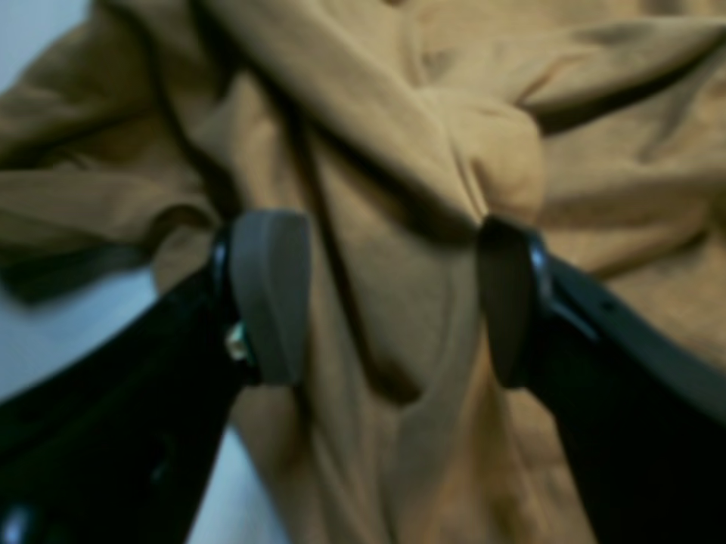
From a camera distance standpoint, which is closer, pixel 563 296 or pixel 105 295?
pixel 563 296

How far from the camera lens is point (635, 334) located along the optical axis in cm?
6.3

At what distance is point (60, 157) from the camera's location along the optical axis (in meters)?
0.185

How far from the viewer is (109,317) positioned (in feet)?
0.583

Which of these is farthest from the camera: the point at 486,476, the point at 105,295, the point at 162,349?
the point at 105,295

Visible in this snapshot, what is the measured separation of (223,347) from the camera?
0.086 metres

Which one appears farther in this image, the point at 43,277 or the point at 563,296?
the point at 43,277

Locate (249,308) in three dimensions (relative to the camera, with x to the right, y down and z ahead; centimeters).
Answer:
(-2.2, 0.7, 8.5)

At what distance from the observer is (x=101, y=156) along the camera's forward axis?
0.607 feet

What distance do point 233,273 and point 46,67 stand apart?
15.5cm

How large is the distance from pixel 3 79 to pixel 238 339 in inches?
10.65

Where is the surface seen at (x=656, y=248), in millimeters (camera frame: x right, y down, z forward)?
(102, -8, 136)

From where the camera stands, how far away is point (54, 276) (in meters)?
0.189

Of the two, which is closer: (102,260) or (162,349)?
(162,349)

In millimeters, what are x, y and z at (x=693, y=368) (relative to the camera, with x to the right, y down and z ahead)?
(48, 14, 56)

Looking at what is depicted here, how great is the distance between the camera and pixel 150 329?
73mm

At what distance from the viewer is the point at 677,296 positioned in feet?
0.437

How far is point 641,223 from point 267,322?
0.416 ft

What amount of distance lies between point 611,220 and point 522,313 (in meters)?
0.079

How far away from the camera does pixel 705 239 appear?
0.134 meters

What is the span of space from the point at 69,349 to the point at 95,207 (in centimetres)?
6.1

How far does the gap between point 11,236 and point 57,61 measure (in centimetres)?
7.1

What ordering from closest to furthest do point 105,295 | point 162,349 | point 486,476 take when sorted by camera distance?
point 162,349 → point 486,476 → point 105,295
